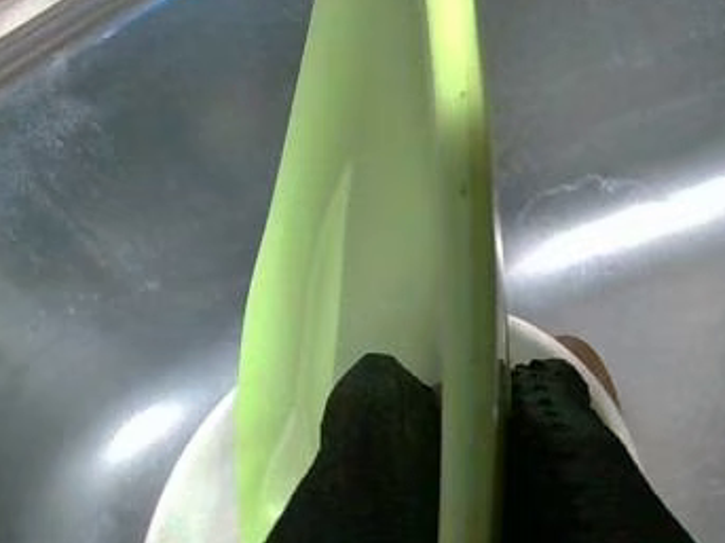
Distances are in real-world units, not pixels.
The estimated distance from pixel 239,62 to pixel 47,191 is 3.5in.
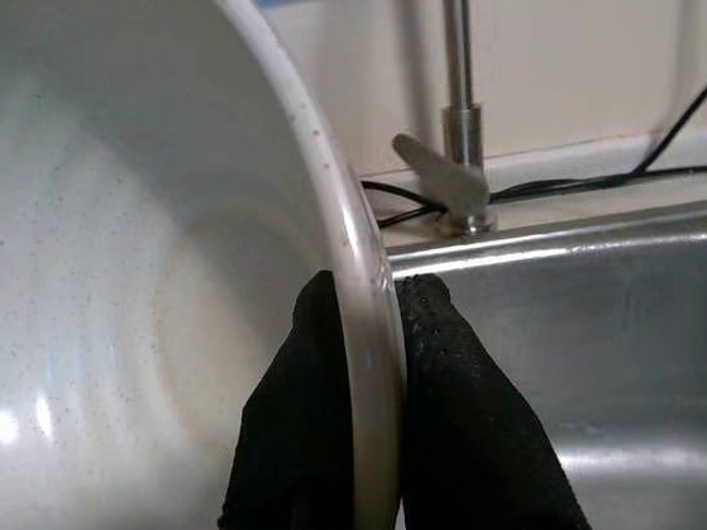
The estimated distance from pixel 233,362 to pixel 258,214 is 1.8in.
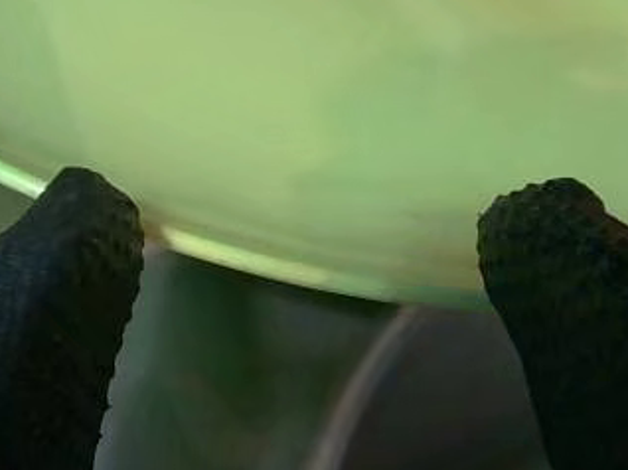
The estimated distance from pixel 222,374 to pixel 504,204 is 2.1in.
